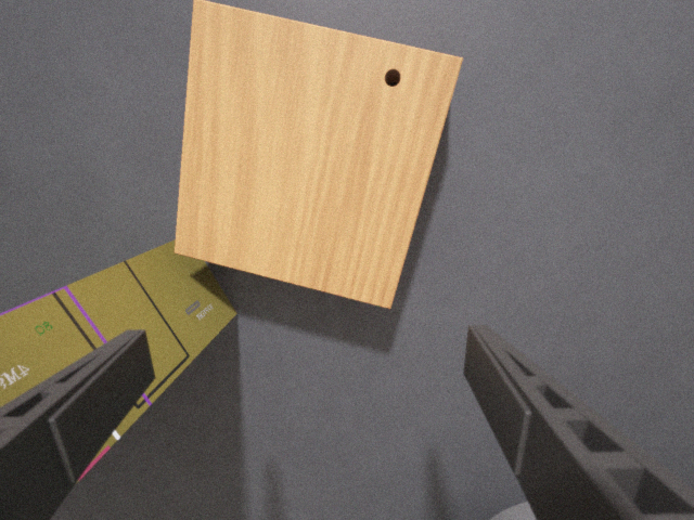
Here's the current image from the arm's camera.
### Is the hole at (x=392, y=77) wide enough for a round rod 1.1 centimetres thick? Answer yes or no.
No

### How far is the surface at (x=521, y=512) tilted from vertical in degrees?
13°

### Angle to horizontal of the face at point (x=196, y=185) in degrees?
0°

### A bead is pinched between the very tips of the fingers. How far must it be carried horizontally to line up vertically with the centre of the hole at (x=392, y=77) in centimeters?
7.8 centimetres

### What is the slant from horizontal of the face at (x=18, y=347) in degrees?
90°

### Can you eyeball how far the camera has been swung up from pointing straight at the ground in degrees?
19°

